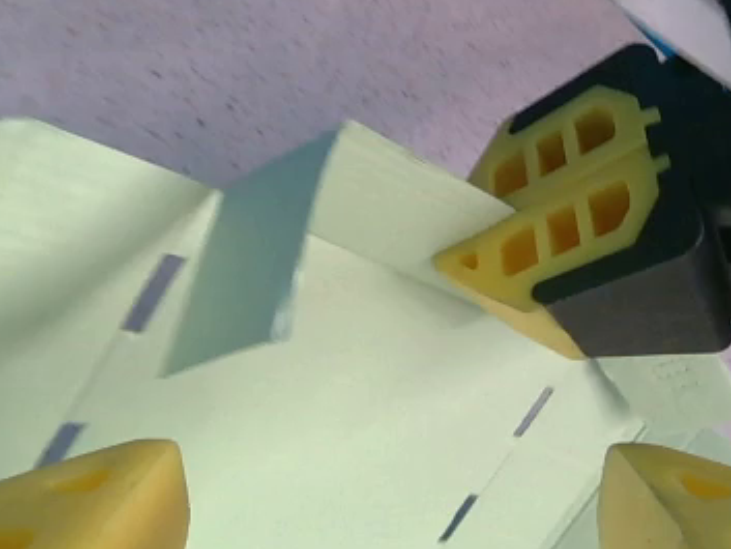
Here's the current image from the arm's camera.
(1) Checking: how far is the point at (21, 492) from the point at (11, 112) in cm? No need to be exact. Reply in plain English.
Solution: 28 cm
(2) Checking: how far is the point at (284, 516) from the point at (25, 268) in cm? No need to be exact. Reply in plain English.
Solution: 12 cm
(3) Checking: how far is the point at (27, 485) from the point at (369, 473) in cm? No need to be exact. Reply in plain English.
Solution: 17 cm
(4) Tell which is farther away: the point at (284, 516) or the point at (21, 492). Reply in plain English.
Solution: The point at (284, 516) is the farther one.
(5) the camera and the point at (11, 112) less than 10 cm apart?
Solution: no
(6) Find the depth of the point at (369, 473). Answer in cm. No need to be exact. Reply in plain English.
Solution: The point at (369, 473) sits about 24 cm away.
(7) How far back is the point at (25, 268) relative to the point at (27, 485), as seen by the camera in cm? No need to be exact. Reply in plain English.
Solution: Looks like 7 cm.
